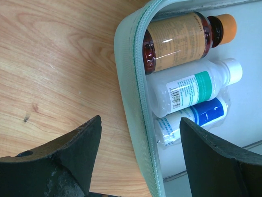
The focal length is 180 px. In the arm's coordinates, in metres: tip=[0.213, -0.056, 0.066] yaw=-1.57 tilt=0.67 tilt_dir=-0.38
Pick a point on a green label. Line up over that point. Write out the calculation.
Green label: at (194, 88)
Spot straight below the gripper: (140, 121)
Gap right in the picture ~ 0.054 m
Gap up in the picture ~ 0.024 m
Picture right, in the arm's axes = (cos(yaw), sin(yaw)) = (cos(-1.57), sin(-1.57)) = (0.001, -1.000)
Picture up, in the arm's axes = (-sin(yaw), cos(yaw)) = (1.000, 0.001)
Move = gap right * picture right + gap up * picture up = 0.054 * (0.001, -1.000) + 0.024 * (1.000, 0.001) = (0.024, -0.054) m
Goal = tip + move = (0.213, -0.056) + (0.024, -0.054) = (0.237, -0.110) m
Distance to move = sqrt(0.024**2 + (-0.054)**2) = 0.059 m
Lined up already (within 0.02 m)? 0.059 >= 0.02, so no
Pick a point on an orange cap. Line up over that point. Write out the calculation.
Orange cap: at (228, 28)
Spot straight below the gripper: (140, 121)
Gap right in the picture ~ 0.090 m
Gap up in the picture ~ 0.078 m
Picture right, in the arm's axes = (cos(yaw), sin(yaw)) = (cos(-1.57), sin(-1.57)) = (0.001, -1.000)
Picture up, in the arm's axes = (-sin(yaw), cos(yaw)) = (1.000, 0.001)
Move = gap right * picture right + gap up * picture up = 0.090 * (0.001, -1.000) + 0.078 * (1.000, 0.001) = (0.078, -0.090) m
Goal = tip + move = (0.213, -0.056) + (0.078, -0.090) = (0.291, -0.146) m
Distance to move = sqrt(0.078**2 + (-0.090)**2) = 0.119 m
Lined up already (within 0.02 m)? 0.119 >= 0.02, so no
